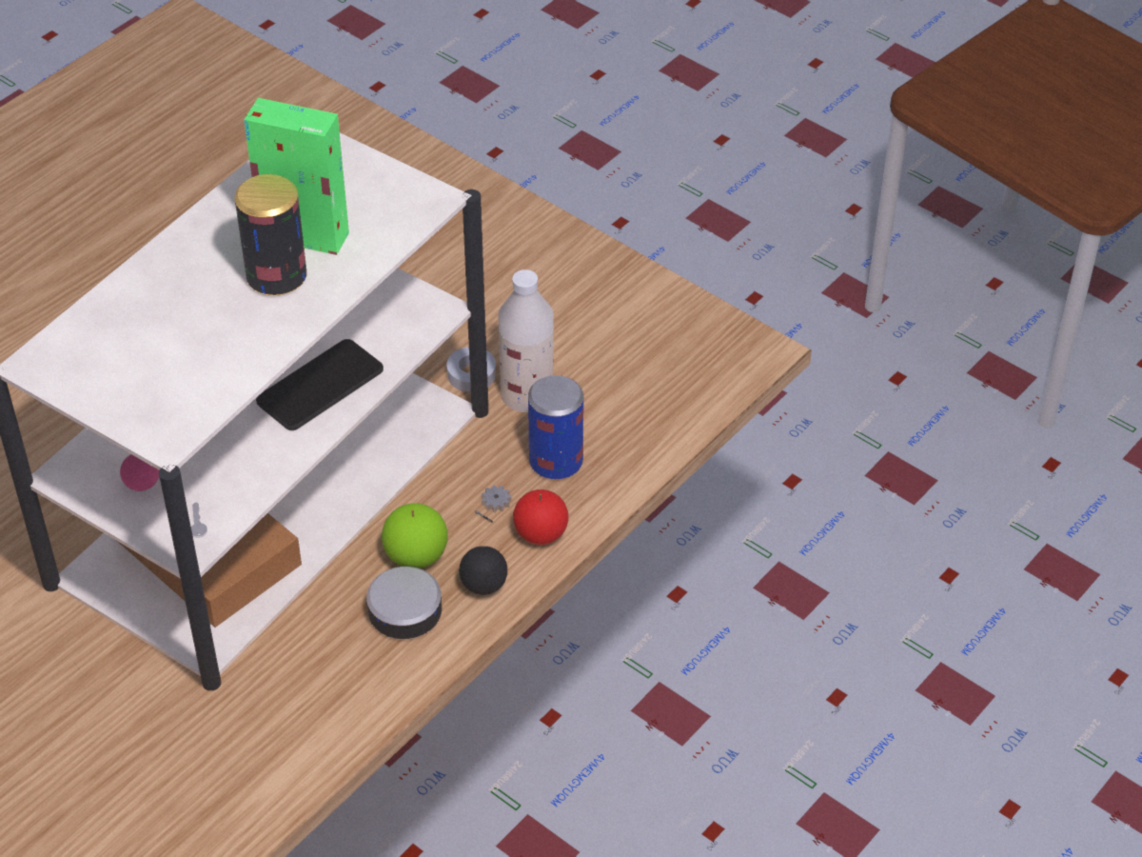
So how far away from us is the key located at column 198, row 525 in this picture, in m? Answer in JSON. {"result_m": 2.37}
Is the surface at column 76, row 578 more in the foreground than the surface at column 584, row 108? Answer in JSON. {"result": true}
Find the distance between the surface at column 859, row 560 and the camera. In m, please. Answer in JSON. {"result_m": 3.44}
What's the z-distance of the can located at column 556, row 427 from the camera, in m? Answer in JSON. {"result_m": 2.59}
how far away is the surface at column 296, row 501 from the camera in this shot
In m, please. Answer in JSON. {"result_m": 2.63}
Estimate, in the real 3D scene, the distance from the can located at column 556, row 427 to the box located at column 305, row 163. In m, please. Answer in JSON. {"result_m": 0.47}
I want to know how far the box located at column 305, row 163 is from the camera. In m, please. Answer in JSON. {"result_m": 2.32}
